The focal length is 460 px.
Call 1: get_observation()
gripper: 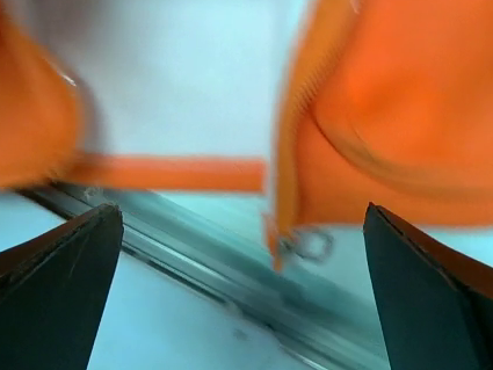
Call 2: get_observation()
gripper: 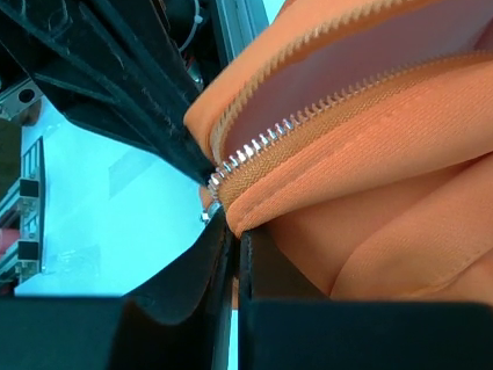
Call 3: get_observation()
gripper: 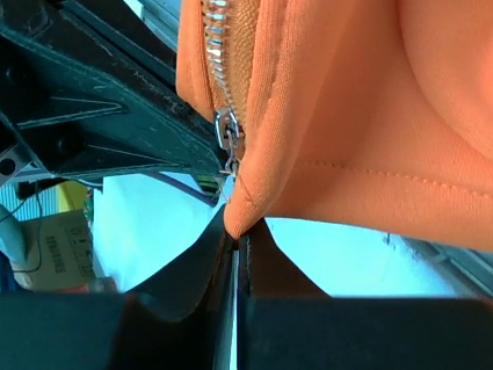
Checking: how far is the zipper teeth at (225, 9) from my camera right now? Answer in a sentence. It's about 0.104 metres away.
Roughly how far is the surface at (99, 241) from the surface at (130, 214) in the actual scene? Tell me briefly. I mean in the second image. approx 0.083 metres
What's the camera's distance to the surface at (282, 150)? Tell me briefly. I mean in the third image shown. 0.106 metres from the camera.
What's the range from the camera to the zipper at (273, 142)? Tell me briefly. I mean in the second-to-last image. Roughly 0.115 metres from the viewpoint.
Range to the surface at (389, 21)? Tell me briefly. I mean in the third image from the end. Looks like 0.213 metres.
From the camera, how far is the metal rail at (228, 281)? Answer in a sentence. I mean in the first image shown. I'd estimate 0.265 metres.
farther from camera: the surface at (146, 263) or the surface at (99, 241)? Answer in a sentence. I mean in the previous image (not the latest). I think the surface at (99, 241).
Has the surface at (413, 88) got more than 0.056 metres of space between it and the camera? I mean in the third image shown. Yes.
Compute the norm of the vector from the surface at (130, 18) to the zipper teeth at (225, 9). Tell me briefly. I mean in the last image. Best guess: 0.051 metres.
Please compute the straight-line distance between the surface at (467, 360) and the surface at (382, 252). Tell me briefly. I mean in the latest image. 0.232 metres
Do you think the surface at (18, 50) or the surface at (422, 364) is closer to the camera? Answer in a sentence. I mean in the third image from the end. It's the surface at (422, 364).
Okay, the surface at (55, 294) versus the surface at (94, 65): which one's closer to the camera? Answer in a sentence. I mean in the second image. That's the surface at (94, 65).
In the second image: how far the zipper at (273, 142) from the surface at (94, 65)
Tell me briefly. Approximately 0.064 metres.
